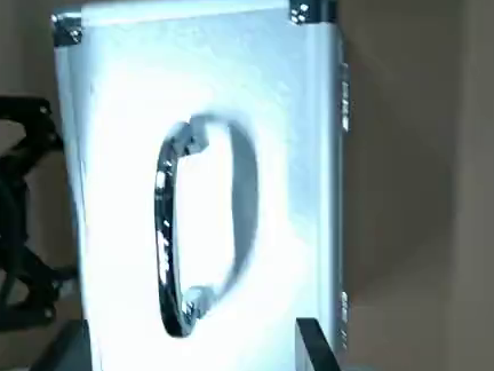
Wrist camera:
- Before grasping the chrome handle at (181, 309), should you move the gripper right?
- no
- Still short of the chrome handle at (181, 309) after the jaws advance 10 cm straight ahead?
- no
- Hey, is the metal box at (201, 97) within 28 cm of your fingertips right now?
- yes
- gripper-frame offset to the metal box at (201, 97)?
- 0.1 cm to the left; 8.5 cm up; 8.4 cm forward
